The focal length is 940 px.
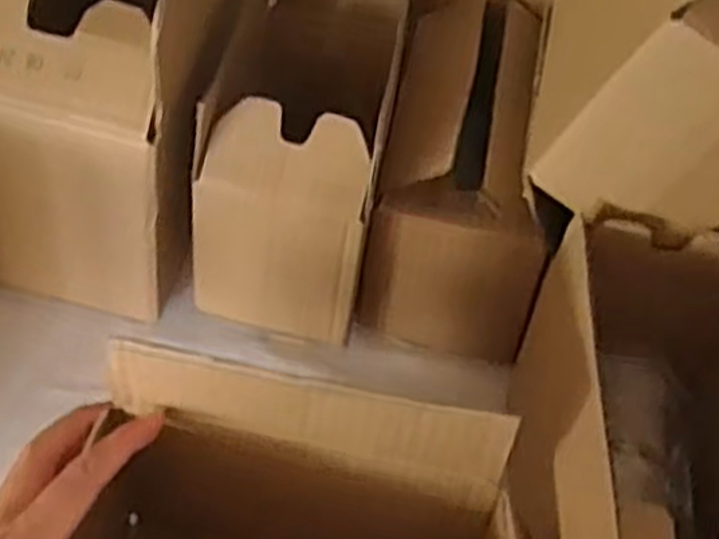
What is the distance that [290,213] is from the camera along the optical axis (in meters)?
0.504

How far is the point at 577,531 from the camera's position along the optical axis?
15.11 inches

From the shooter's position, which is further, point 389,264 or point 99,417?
point 389,264

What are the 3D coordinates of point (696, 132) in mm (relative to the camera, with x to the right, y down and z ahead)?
(145, -59, 415)

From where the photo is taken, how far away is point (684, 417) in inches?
19.72

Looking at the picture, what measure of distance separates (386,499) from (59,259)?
23.6 cm

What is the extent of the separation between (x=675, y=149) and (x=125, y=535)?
328mm

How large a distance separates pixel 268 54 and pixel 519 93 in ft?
0.552

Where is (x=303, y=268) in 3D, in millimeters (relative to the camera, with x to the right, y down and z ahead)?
(-31, 0, 526)

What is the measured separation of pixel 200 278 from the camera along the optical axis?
55.4 cm

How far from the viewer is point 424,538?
1.545 feet

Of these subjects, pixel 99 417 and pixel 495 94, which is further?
pixel 495 94

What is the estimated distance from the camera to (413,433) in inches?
15.17

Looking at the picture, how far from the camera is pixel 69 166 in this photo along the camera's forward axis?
0.486 m

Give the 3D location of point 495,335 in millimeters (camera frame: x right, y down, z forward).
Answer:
(78, 38, 557)

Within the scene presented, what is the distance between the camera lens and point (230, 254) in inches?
21.05

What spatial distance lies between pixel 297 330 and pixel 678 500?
8.80 inches

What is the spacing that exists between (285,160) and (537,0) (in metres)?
0.199

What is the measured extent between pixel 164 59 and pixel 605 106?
202 millimetres

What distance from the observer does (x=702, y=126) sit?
412 millimetres

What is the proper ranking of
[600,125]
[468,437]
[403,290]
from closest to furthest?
1. [468,437]
2. [600,125]
3. [403,290]

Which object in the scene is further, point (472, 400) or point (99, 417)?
point (472, 400)

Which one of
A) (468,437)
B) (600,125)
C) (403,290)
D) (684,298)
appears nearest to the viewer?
(468,437)
